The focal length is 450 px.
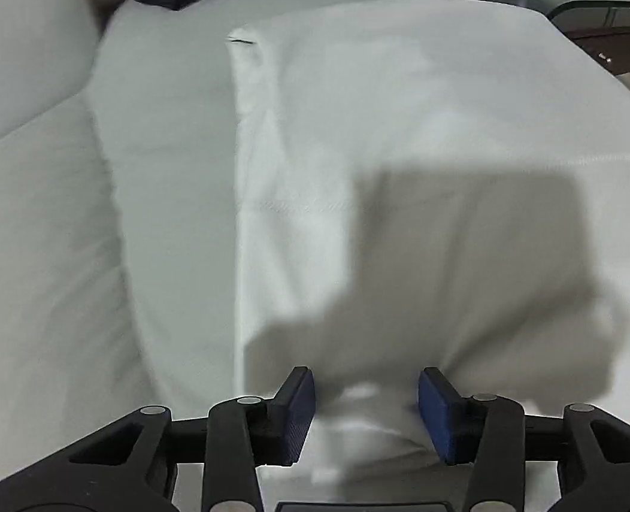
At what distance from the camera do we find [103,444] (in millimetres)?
81

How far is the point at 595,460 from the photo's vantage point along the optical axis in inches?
2.49

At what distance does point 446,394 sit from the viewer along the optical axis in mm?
109

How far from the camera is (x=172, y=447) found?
90 millimetres

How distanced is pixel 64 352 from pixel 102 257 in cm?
6.8

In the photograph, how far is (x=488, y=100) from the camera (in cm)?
17.6

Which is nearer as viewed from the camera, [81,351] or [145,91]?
[81,351]

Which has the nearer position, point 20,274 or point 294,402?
point 294,402

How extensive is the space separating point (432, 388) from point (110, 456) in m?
0.085

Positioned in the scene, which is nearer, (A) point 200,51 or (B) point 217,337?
(B) point 217,337

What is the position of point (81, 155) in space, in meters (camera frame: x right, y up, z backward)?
(-0.205, 0.088, -0.349)

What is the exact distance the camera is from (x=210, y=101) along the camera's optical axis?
0.263m

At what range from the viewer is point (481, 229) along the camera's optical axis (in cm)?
14.7

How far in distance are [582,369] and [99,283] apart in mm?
251

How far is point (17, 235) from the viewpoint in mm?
294

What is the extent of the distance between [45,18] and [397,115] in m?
0.465

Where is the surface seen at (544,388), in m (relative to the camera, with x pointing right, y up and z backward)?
(0.072, -0.042, -0.124)
